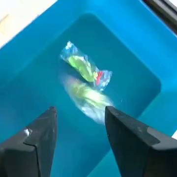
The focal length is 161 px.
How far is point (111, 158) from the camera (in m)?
0.203
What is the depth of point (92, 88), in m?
0.221
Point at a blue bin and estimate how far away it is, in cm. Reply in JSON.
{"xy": [7, 102], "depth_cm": 21.1}
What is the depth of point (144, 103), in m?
0.231
